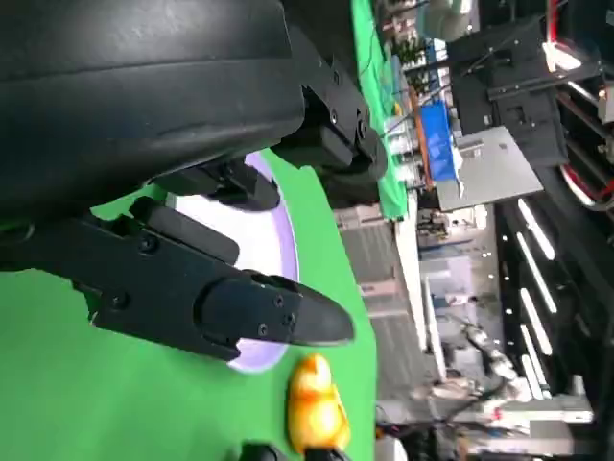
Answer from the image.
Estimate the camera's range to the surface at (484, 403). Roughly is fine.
8 feet
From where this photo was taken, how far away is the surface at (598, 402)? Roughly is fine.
13 feet
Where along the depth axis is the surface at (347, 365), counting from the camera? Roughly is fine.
2 feet
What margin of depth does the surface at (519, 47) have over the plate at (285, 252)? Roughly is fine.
6 feet
